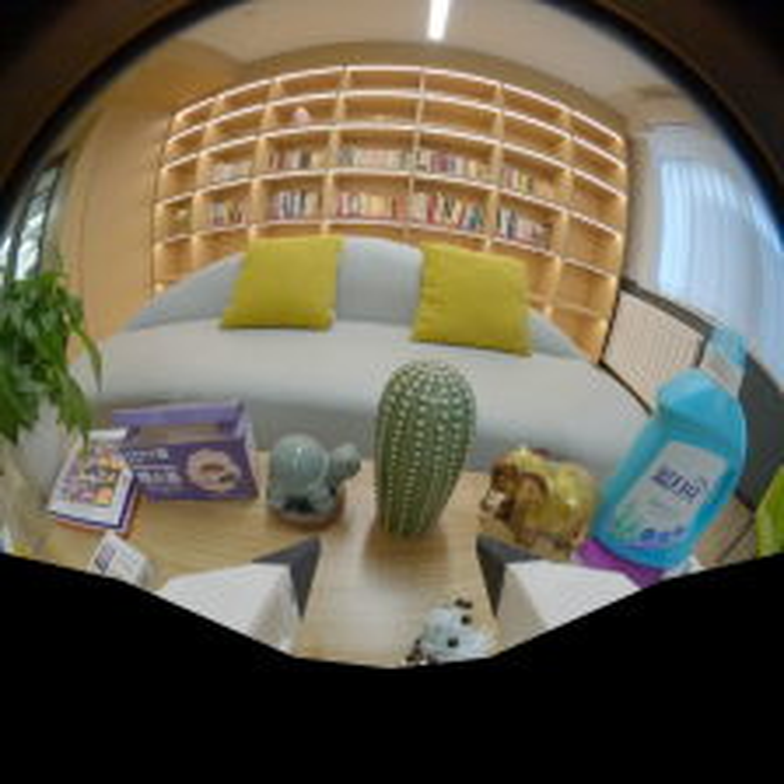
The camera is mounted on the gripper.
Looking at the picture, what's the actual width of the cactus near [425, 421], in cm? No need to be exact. roughly 7cm
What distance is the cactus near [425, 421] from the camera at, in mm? It's roughly 224mm from the lens.
